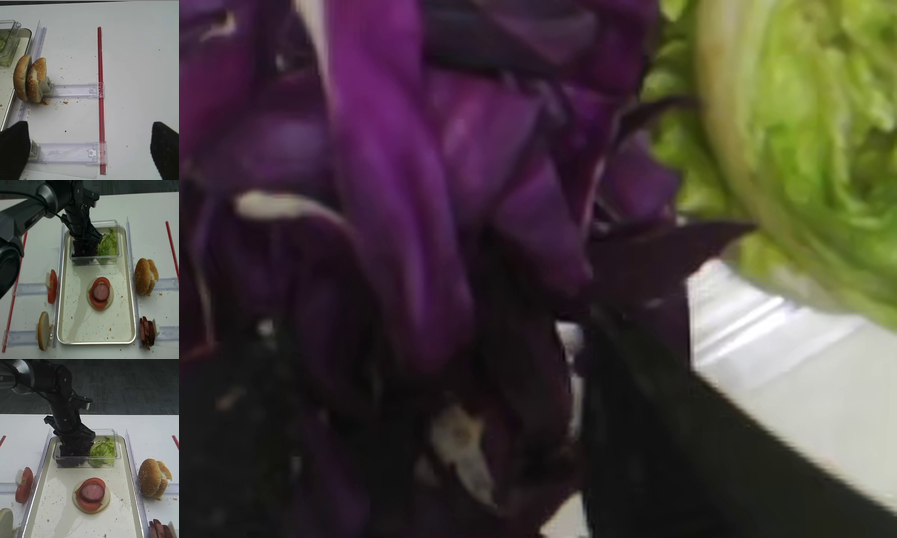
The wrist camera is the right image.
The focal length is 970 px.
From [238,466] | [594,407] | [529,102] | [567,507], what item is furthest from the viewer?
[567,507]

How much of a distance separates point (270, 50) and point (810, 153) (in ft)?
0.264

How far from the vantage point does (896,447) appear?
0.188m

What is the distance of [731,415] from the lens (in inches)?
3.70

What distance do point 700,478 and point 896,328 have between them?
0.095m

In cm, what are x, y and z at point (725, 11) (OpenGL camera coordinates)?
(2.6, 3.5, -13.4)

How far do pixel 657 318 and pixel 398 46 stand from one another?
6.5cm

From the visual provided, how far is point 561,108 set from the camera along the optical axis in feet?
0.456

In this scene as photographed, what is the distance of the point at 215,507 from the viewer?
0.083 metres

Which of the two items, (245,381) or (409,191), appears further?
(409,191)

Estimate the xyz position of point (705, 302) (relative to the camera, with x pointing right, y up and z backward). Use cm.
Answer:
(2.8, -0.5, -17.4)

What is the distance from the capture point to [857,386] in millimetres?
184

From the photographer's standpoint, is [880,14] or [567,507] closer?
[880,14]

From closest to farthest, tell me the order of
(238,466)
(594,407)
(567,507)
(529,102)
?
(238,466) < (594,407) < (529,102) < (567,507)

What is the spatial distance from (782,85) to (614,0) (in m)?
0.027

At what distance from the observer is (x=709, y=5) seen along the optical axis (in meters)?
0.134

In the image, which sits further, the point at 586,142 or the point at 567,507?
the point at 567,507

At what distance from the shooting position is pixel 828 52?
5.60 inches

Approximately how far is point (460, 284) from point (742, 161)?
4.6 centimetres

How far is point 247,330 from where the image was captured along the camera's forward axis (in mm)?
110

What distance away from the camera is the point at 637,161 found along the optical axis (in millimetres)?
150

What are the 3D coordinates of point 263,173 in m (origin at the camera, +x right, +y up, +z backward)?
(-0.037, 0.013, -0.128)

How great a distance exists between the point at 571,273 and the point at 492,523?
0.041 metres
